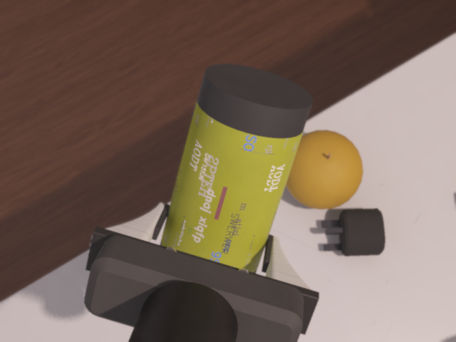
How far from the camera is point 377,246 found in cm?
62.5

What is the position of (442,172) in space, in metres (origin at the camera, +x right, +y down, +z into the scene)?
(0.204, 0.001, 0.681)

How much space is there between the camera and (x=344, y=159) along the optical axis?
0.616 metres

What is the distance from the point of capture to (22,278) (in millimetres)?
1284

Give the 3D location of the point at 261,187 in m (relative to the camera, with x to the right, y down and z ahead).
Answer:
(0.016, 0.008, 0.344)

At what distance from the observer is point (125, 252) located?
0.307 m

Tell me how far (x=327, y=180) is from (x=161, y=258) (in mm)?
325

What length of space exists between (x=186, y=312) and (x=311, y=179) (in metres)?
0.356

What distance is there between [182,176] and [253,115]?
0.054 m

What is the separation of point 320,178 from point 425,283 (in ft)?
0.468

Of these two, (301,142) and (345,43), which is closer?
(301,142)

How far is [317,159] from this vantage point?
61.4cm

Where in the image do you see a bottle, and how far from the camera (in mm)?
(235, 164), 336 mm

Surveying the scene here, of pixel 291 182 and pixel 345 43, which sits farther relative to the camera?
pixel 345 43

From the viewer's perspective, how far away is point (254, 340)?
0.302 meters

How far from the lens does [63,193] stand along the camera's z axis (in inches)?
52.46

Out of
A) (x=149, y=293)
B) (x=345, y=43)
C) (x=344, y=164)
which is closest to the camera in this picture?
(x=149, y=293)

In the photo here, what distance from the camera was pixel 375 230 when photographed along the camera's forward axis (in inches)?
24.59
